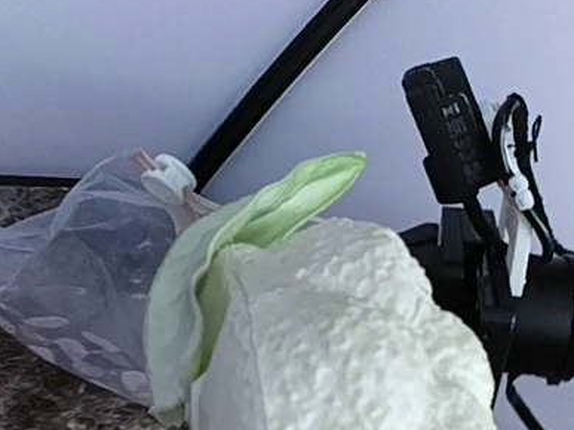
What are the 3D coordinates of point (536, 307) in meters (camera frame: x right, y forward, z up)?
(0.103, 0.190, -0.038)

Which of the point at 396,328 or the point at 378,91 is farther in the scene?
the point at 378,91

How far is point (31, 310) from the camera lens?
340mm

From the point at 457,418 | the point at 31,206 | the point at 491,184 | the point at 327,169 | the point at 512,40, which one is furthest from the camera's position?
the point at 512,40

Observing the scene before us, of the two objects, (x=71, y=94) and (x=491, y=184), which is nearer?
(x=491, y=184)

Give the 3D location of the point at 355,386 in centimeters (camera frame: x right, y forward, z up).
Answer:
(1.0, 6.9, -2.4)

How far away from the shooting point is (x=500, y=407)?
56.4 cm

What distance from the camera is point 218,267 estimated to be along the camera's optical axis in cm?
9.9

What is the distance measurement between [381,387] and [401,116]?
0.61 meters

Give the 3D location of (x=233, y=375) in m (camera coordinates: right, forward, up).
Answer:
(-0.008, 0.074, -0.024)

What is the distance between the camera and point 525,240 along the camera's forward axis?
7.08 inches

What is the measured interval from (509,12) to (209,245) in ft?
2.02

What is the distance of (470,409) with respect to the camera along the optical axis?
0.07 meters

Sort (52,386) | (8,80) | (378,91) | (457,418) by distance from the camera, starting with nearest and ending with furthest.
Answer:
(457,418) → (52,386) → (8,80) → (378,91)

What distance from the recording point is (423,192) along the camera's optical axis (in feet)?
2.06

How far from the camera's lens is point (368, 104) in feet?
2.19

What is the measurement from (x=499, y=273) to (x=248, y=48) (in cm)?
53.6

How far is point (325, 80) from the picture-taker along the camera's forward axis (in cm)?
69.8

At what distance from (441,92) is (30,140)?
0.48 metres

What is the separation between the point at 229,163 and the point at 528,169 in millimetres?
629

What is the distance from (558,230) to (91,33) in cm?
56.2

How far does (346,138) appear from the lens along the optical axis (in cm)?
68.1
